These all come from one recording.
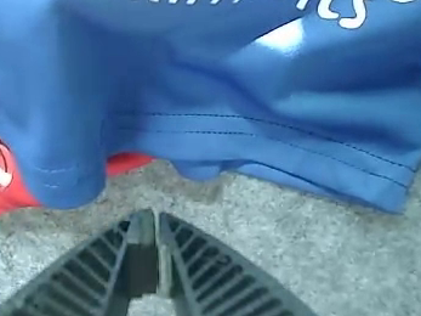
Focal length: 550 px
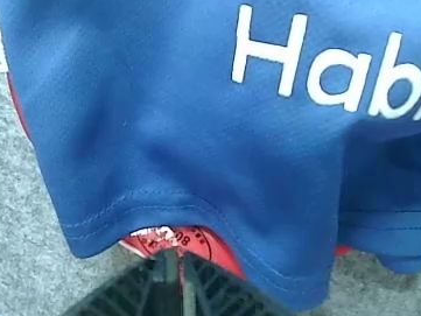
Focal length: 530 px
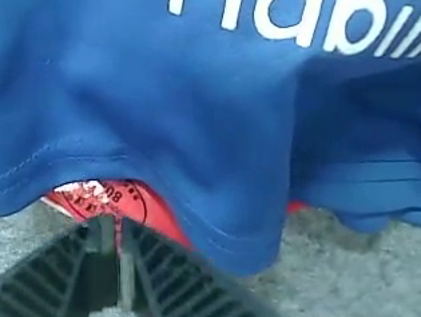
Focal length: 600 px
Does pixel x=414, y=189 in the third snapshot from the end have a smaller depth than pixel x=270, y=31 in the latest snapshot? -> No.
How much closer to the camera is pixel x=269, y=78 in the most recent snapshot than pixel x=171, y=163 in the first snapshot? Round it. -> 0.07 meters.
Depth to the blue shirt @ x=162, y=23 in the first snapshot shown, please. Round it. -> 0.16 meters.
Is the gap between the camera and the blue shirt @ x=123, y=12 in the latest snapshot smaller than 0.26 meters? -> Yes.
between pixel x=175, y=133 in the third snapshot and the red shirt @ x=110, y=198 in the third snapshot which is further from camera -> The red shirt @ x=110, y=198 in the third snapshot.
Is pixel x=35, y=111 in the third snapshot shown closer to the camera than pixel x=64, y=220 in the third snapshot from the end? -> Yes.
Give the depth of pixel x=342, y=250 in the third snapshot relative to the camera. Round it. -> 0.23 meters.
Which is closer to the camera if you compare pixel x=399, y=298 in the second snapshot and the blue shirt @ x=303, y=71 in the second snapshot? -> The blue shirt @ x=303, y=71 in the second snapshot.
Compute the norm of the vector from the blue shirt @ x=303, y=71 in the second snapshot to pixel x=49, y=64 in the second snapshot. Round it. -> 0.08 meters.
